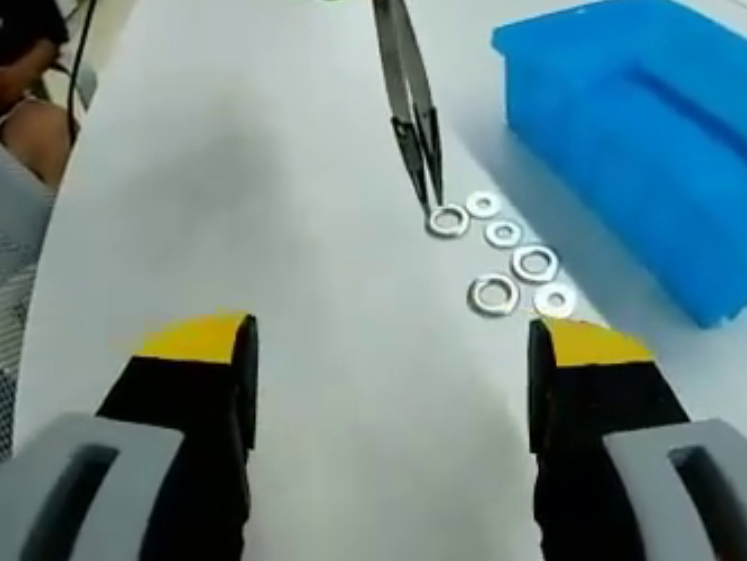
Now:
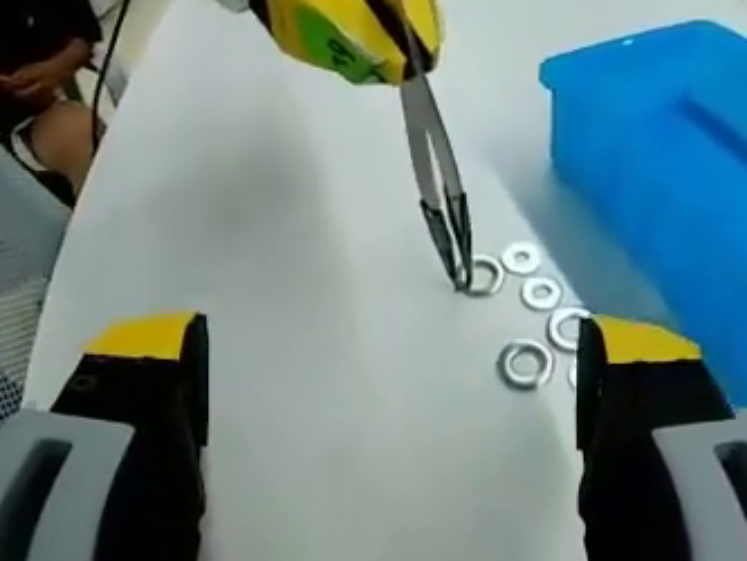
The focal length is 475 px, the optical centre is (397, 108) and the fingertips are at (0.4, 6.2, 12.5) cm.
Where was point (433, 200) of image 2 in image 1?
[404, 115]
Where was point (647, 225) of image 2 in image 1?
[597, 171]
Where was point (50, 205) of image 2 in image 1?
[37, 188]
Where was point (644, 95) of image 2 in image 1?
[594, 61]
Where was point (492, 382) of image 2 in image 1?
[463, 312]
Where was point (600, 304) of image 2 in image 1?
[557, 241]
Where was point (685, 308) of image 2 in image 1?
[637, 242]
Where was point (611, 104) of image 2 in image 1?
[562, 68]
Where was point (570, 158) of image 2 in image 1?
[524, 115]
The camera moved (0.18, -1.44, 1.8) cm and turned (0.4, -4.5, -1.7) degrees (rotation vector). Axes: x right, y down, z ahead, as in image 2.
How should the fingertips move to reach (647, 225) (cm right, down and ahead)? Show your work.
In image 1: (597, 171)
Lens distortion: too large to triangulate
Estimated depth: about 15.1 cm
Right of the camera: about 9.0 cm
Down from the camera: about 4.3 cm
From the fingertips = (right, down, depth) - fingertips = (9.0, 4.3, 15.1) - (0.4, 6.2, 12.5) = (8.6, -1.9, 2.6) cm
Would closing now pinch that exact spot? no
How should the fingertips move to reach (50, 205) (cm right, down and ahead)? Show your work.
In image 1: (37, 188)
Lens distortion: too large to triangulate
Estimated depth: about 22.6 cm
Right of the camera: about -20.9 cm
Down from the camera: about 5.9 cm
From the fingertips = (right, down, depth) - fingertips = (-20.9, 5.9, 22.6) - (0.4, 6.2, 12.5) = (-21.3, -0.3, 10.1) cm
Would closing now pinch that exact spot? no
